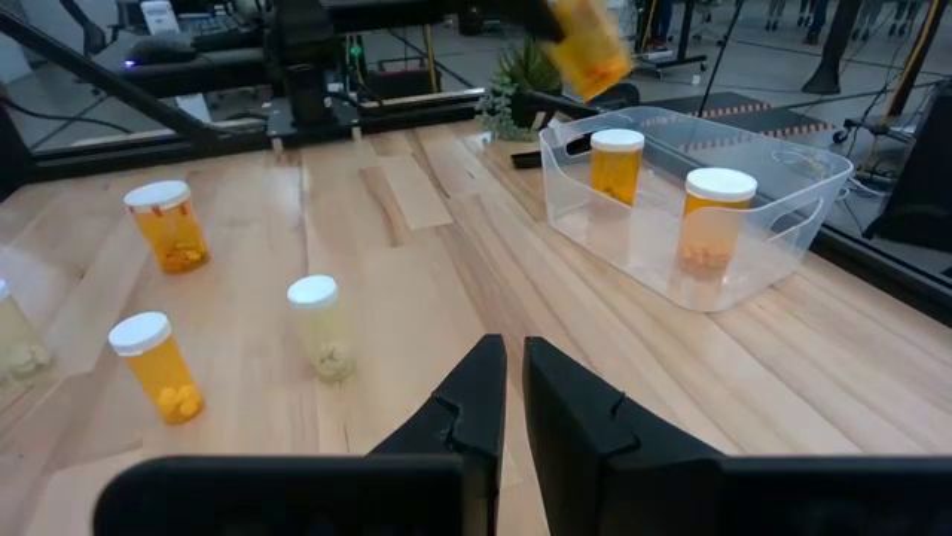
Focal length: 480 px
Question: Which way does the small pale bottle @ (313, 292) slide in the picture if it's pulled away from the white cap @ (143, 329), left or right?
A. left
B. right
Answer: B. right

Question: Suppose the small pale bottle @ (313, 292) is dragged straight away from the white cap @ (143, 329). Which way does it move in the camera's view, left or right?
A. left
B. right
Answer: B. right

